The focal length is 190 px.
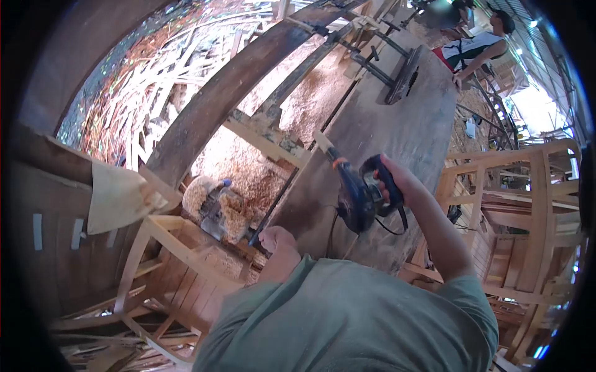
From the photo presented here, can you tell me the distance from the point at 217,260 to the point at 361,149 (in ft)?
3.437

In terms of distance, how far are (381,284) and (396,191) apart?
21.5 cm

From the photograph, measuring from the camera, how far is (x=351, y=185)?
0.449 metres

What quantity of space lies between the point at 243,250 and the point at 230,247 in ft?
0.424

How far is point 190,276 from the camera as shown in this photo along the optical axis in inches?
39.37

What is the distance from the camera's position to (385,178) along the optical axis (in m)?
0.424

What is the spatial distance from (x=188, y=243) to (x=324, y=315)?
113.0 cm

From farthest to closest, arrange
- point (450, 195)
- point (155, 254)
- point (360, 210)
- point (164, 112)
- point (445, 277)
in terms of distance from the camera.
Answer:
point (450, 195) > point (164, 112) > point (155, 254) > point (360, 210) > point (445, 277)

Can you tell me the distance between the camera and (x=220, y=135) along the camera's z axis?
1230 mm

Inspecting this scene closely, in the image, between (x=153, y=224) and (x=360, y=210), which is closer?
(x=360, y=210)

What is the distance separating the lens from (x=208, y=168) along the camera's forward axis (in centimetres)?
115.9

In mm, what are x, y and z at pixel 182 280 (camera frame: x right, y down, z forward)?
(-814, 631, 992)

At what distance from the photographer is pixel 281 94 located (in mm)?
762

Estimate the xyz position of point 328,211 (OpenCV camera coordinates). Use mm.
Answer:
(90, 81, 657)

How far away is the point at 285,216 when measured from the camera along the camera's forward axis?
64.0cm

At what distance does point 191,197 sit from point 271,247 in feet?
1.940

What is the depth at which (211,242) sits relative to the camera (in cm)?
108.4

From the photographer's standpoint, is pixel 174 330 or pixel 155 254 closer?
pixel 174 330

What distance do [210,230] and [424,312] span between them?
0.992m

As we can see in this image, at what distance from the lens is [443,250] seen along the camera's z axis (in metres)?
0.302

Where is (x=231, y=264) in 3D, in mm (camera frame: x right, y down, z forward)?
(-442, 472, 1053)

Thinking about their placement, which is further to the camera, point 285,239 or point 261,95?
point 261,95

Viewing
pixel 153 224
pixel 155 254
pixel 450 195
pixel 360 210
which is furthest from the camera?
pixel 450 195
